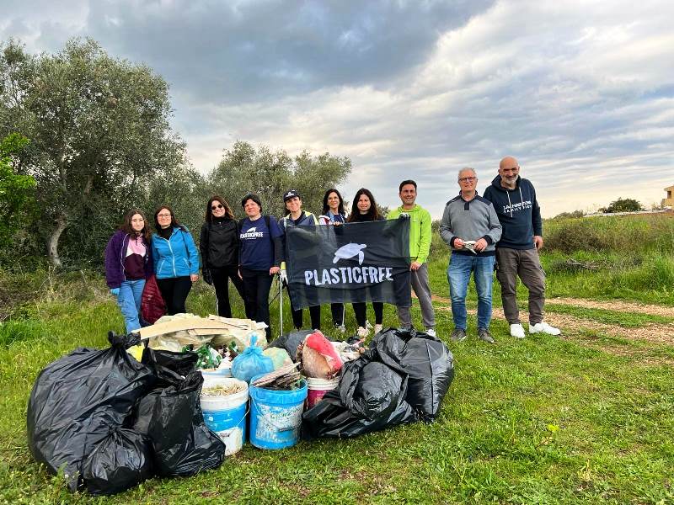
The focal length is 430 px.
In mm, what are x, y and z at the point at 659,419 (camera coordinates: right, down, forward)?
(2332, 1210, 3098)

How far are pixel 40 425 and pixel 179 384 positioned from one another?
2.71 ft

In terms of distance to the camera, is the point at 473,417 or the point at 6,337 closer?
the point at 473,417

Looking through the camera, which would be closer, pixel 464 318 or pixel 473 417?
pixel 473 417

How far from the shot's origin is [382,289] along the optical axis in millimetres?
5270

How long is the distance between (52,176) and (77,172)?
59 centimetres

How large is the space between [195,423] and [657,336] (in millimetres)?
5598

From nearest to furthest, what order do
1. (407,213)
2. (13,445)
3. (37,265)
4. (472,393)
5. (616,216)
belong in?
1. (13,445)
2. (472,393)
3. (407,213)
4. (37,265)
5. (616,216)

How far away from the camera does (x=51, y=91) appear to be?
10609mm

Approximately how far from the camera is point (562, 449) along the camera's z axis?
2697 millimetres

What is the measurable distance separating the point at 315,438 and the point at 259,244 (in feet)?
9.02

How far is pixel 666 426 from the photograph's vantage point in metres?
2.99

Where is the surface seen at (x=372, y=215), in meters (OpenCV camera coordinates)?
(0.46, -0.47, 5.54)

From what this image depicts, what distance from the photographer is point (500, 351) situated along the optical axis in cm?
484

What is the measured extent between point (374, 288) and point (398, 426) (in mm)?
2319

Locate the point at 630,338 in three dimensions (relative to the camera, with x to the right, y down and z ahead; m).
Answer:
(3.62, 1.06, 5.28)

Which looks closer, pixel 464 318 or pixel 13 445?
pixel 13 445

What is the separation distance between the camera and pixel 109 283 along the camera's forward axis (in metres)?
5.27

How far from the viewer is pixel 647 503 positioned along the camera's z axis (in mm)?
2225

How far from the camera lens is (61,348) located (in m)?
5.10

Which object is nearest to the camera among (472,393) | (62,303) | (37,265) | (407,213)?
(472,393)

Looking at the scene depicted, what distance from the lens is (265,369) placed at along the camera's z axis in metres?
3.27

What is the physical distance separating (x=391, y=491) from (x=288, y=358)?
1.45m
